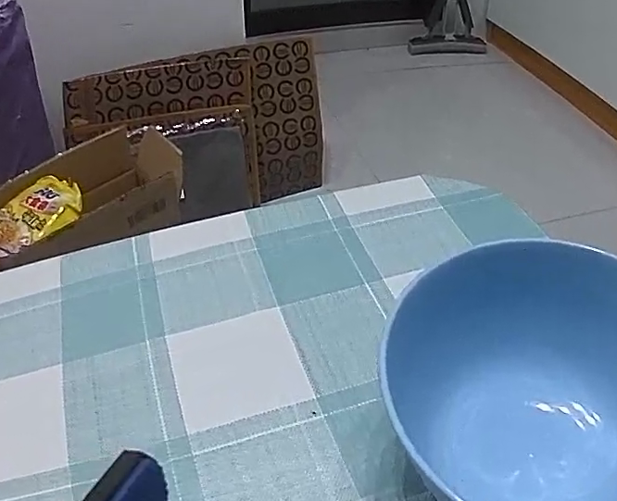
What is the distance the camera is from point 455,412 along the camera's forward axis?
0.288m

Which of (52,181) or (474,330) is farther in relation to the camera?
(52,181)

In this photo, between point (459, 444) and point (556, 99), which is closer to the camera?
point (459, 444)

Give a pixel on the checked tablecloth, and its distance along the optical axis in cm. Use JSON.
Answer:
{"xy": [39, 379], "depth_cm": 33.3}

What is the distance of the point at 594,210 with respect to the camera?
3.768ft

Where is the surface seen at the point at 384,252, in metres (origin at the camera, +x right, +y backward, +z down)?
(0.054, -0.406, 0.001)

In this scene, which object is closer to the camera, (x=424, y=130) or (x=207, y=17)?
(x=207, y=17)

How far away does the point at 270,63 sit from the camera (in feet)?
3.484

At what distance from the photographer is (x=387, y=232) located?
42.2cm

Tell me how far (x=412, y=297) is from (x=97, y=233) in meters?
0.571

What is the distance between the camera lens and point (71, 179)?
83.3cm

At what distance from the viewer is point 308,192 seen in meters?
1.205

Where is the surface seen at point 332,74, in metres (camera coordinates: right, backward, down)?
(0.059, -1.655, -0.528)

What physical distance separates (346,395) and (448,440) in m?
0.066

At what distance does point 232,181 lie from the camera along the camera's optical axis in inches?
41.97

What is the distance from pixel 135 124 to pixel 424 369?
88.1 centimetres

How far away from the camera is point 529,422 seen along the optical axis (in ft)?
0.939

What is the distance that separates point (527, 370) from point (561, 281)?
5.6cm
